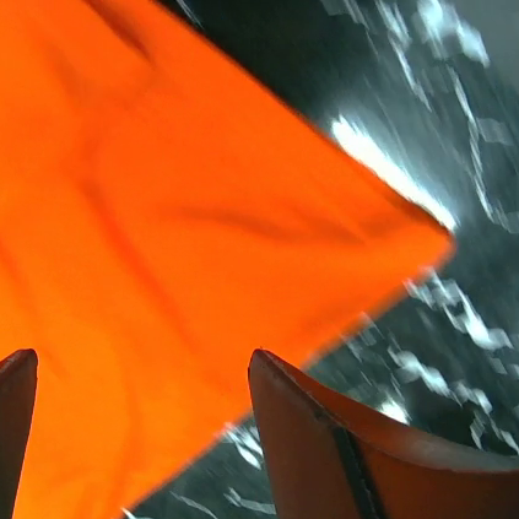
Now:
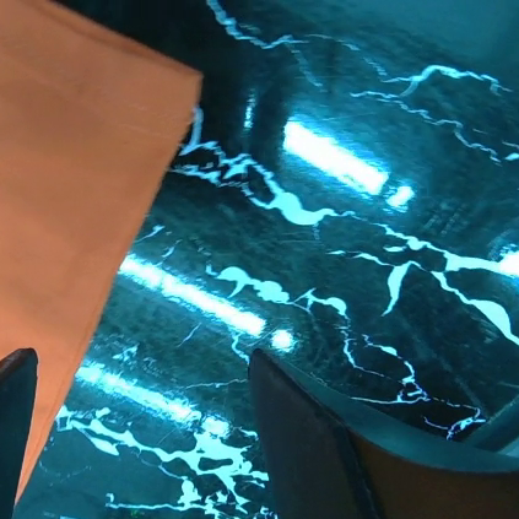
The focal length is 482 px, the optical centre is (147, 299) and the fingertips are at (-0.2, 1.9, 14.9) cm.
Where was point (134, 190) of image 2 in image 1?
[357, 297]
